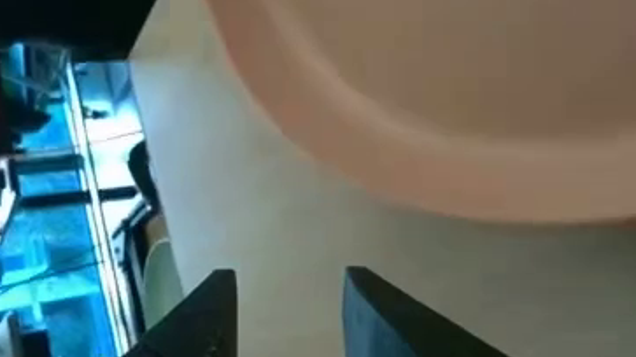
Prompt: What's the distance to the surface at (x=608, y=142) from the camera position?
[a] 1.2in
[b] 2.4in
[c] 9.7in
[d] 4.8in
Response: d

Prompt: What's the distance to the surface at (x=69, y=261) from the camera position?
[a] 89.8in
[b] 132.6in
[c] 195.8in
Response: b

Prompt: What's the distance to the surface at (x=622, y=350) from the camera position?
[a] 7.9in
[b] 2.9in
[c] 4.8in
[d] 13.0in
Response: c

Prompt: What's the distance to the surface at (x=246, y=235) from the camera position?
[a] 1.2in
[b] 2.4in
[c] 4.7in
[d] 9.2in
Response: d

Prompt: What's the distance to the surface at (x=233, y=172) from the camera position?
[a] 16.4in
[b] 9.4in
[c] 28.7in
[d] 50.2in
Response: b

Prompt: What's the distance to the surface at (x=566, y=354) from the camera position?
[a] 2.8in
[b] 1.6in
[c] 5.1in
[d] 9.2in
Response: c

